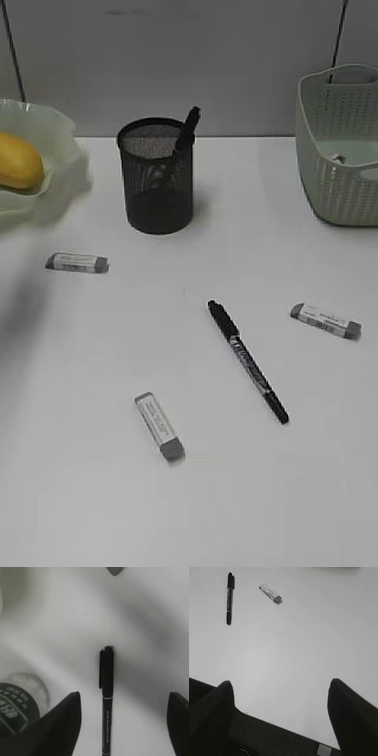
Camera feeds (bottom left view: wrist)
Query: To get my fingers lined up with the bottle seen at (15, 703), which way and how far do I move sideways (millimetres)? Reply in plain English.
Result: Roughly 84 mm to the left for the bottle seen at (15, 703).
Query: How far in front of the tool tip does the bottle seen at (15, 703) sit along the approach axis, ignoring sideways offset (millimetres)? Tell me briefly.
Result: 28 mm along the approach axis.
